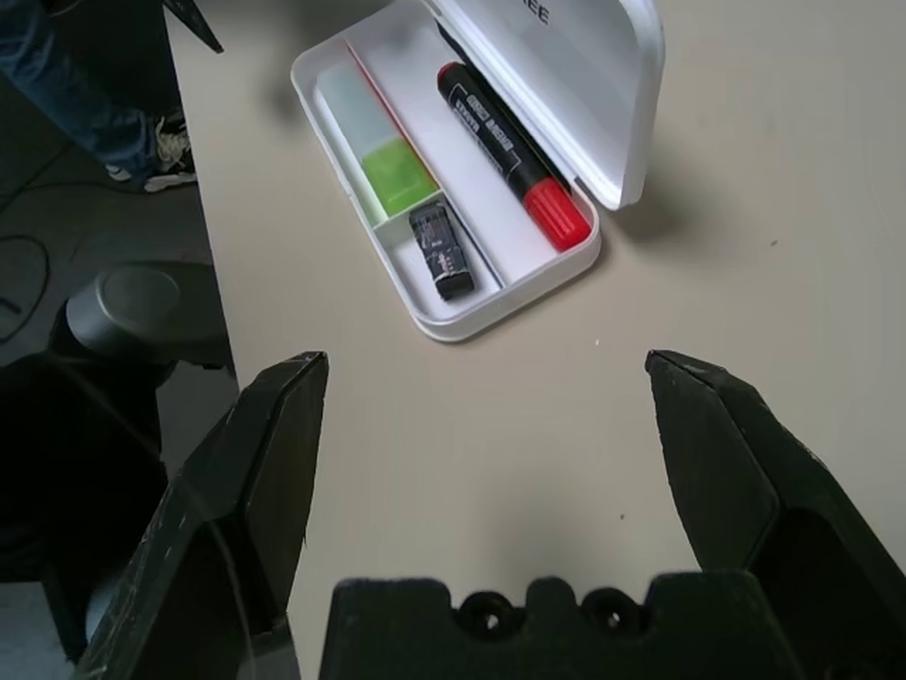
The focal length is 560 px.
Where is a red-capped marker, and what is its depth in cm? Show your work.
Pixel: (548, 204)
Opposite edges: (497, 166), (527, 144)
Size in pixels = √((527 − 497)² + (166 − 144)²) = 37 px
True size ≈ 1.6 cm
Depth = focal length × true size ÷ size in pixels = 560 × 1.6 ÷ 37 = 24.2 cm
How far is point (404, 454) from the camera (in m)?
0.22
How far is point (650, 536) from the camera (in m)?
0.18
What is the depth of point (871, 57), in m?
0.23
